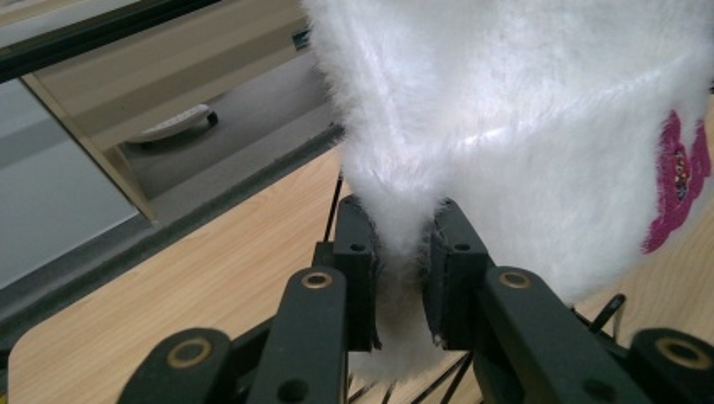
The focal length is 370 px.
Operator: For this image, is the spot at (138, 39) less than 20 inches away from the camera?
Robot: No.
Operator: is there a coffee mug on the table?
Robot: No, there's no coffee mug in view.
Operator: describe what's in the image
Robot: A black two-jaw gripper is pinching a fluffy white item with a magenta flower-like patch above a light wood tabletop, with a grey floor and office furniture in the background.
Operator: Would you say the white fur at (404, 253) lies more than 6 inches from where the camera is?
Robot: No.
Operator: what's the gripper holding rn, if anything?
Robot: It's gripping a piece of fluffy white furry material.
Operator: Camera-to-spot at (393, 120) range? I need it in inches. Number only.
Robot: 4
